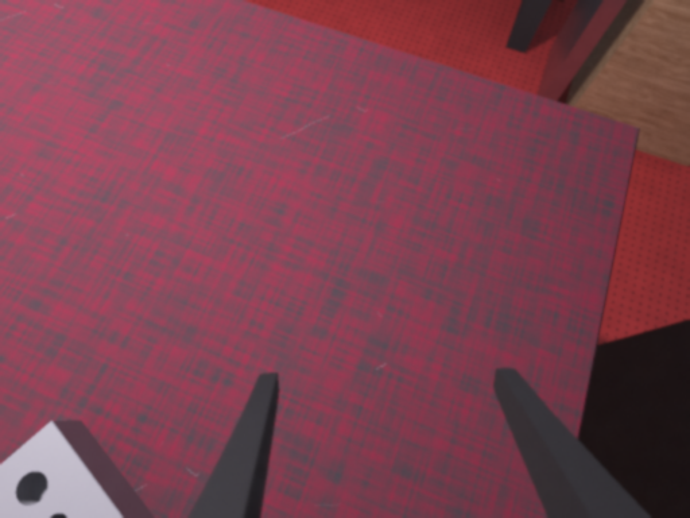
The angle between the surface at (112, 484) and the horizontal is 90 deg.
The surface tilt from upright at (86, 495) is 90 deg.
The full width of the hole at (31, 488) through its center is 0.6 inches.
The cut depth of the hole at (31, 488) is 0.5 inches.
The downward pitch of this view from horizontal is 70 deg.
